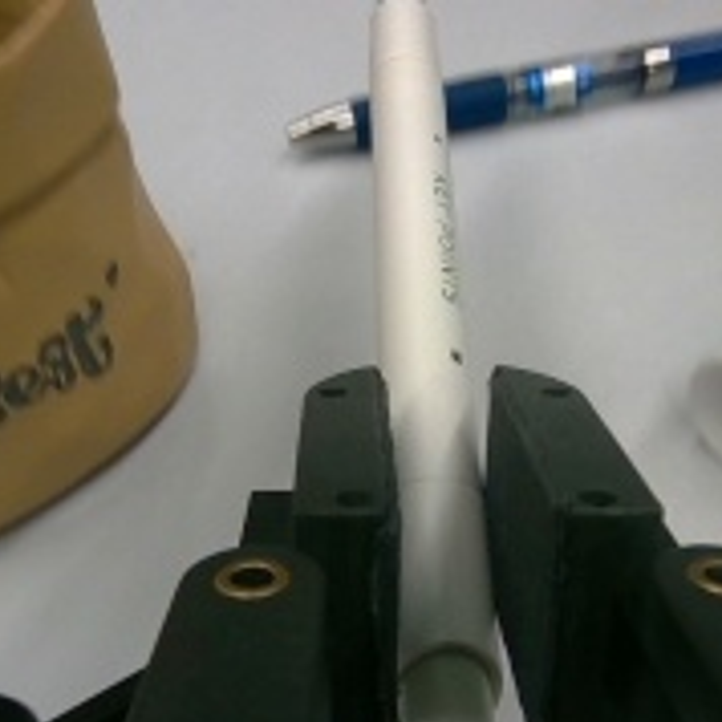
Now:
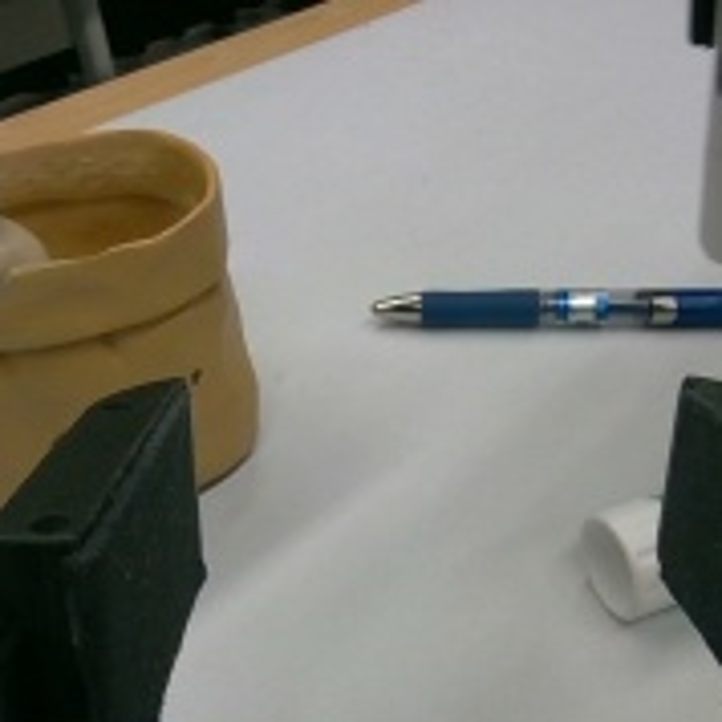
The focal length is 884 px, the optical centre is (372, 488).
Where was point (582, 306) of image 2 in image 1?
[559, 84]
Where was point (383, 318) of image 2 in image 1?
[303, 147]
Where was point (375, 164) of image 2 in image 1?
out of view
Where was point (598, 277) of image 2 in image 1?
[554, 46]
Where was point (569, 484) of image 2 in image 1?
[625, 319]
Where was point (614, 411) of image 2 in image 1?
[642, 213]
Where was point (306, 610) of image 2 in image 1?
hidden
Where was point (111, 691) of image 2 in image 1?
on the gripper
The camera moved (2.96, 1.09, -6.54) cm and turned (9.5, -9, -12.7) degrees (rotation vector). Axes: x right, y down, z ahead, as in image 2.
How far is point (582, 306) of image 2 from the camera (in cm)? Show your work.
In image 1: (559, 84)
Lens distortion: small
Without the rotation = (559, 84) rotated by (-9.5, 9, 12.7) degrees = (764, 298)
Disparity in x = 764 - 582 = 182 px
Pixels from centre = 764 - 372 = 392 px
Depth = (focal length × move right - pixels from centre × move ahead) / disparity = (884 × 2.96 - 392 × (-6.54)) / 182 = (2616.64 - (-2563.68)) / 182 = 5180.32 / 182 = 28.5 cm
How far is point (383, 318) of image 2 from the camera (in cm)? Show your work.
In image 1: (303, 147)
Lens distortion: small
Without the rotation = (303, 147) rotated by (-9.5, 9, 12.7) degrees = (499, 313)
Disparity in x = 499 - 383 = 116 px
Pixels from centre = 499 - 372 = 127 px
Depth = (focal length × move right - pixels from centre × move ahead) / disparity = (884 × 2.96 - 127 × (-6.54)) / 116 = (2616.64 - (-830.58)) / 116 = 3447.22 / 116 = 29.7 cm
